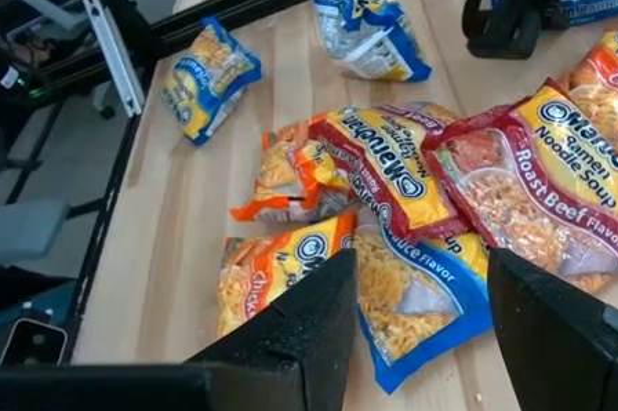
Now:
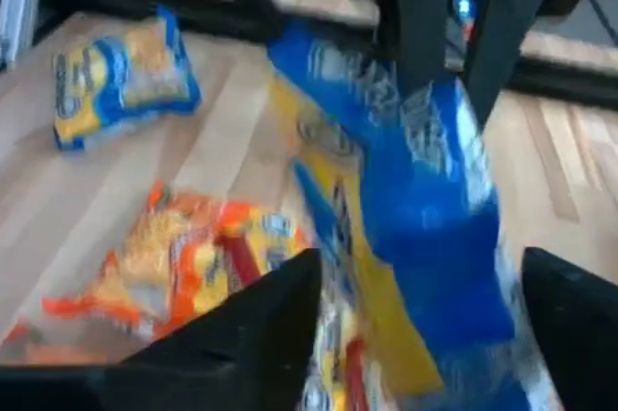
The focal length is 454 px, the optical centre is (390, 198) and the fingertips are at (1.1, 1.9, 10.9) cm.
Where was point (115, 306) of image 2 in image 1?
[271, 201]
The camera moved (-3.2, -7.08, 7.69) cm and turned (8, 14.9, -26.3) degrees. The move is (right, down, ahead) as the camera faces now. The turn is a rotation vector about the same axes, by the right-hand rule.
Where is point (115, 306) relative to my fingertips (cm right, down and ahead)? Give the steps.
Match in image 1: (271, 201)
Lens distortion: small
Corrected for the turn = (271, 201) rotated by (-8, -14.9, 26.3) degrees = (134, 179)
Disparity in y = 179 - 306 = -127 px
Pixels from centre = 179 - 198 = -19 px
Depth = (focal length * move down - pixels from centre * move ahead) / disparity = (454 * (-7.08) - (-19) * 7.69) / (-127) = (-3214.32 - (-146.11)) / (-127) = -3068.21 / (-127) = 24.2 cm
Right of the camera ~ -14.9 cm
Down from the camera ~ 5.9 cm
Offset = (right, down, depth) - fingertips = (-14.9, 5.9, 24.2) - (1.1, 1.9, 10.9) = (-16.0, 4.0, 13.3) cm
Between the fingers? no
